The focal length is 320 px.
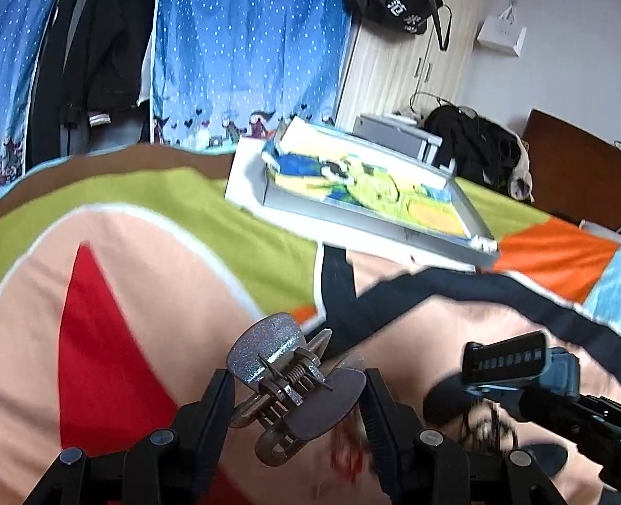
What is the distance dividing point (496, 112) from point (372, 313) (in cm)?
149.5

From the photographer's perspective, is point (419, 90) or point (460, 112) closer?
point (460, 112)

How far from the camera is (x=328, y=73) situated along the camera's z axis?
992 mm

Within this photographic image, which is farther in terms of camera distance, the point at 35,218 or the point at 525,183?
the point at 525,183

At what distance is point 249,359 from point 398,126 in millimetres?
1082

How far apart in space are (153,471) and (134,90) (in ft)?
3.762

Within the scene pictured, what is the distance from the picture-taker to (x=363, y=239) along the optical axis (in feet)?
1.262

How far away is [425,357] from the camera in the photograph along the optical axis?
0.301 m

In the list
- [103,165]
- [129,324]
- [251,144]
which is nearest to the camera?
[129,324]

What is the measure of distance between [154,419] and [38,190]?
0.325 m

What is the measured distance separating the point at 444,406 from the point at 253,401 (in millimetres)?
242

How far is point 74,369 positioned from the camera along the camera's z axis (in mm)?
171

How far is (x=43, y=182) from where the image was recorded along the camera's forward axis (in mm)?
302

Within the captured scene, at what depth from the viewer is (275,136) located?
45.8cm

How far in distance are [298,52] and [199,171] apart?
0.771m

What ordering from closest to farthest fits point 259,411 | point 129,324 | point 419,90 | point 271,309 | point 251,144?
point 259,411
point 129,324
point 271,309
point 251,144
point 419,90

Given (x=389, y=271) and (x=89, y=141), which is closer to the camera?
(x=389, y=271)

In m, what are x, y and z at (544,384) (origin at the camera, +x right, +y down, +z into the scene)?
(0.125, 0.064, 0.123)

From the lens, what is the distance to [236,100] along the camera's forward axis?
3.120 ft

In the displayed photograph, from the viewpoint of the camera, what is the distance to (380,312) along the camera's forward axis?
0.314 metres

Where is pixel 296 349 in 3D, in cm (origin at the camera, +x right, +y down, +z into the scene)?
(-0.5, 3.6, 11.6)

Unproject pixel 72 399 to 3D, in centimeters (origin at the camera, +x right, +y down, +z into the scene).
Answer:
(-16.6, 9.7, 15.8)

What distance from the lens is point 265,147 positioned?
38.9cm
